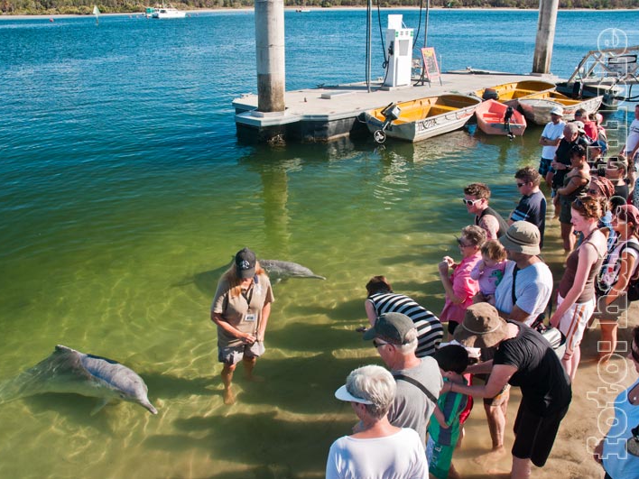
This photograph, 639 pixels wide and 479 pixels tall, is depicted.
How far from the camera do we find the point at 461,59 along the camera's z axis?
1520 inches

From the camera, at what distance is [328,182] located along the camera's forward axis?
13464mm

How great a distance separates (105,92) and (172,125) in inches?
374

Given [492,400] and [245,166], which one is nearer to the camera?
[492,400]

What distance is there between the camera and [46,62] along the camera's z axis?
3748 cm

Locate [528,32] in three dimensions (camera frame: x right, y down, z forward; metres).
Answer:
(28.20, -28.05, 65.53)

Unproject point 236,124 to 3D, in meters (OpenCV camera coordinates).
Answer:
(-3.07, -4.25, 17.73)

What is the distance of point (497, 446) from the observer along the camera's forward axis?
4.47 m

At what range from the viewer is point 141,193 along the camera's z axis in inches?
500

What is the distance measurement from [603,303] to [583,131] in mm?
4907

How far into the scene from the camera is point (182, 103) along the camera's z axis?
79.7 ft

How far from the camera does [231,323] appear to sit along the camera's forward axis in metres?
4.89

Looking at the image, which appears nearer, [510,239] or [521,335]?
[521,335]

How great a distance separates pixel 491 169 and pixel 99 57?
3953 centimetres

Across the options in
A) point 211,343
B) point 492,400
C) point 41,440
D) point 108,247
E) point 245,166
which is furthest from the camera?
point 245,166

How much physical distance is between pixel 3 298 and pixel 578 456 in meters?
8.52

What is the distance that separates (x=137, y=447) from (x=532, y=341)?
4014 millimetres

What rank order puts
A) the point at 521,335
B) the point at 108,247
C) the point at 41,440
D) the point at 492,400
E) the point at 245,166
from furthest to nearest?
the point at 245,166 > the point at 108,247 > the point at 41,440 > the point at 492,400 > the point at 521,335

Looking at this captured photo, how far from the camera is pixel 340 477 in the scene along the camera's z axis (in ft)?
8.30

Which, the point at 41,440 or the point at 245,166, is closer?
the point at 41,440

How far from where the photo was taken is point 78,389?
17.6 feet

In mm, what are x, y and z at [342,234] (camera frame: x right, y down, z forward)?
(469, -93, 9866)

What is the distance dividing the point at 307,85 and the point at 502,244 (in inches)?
1014
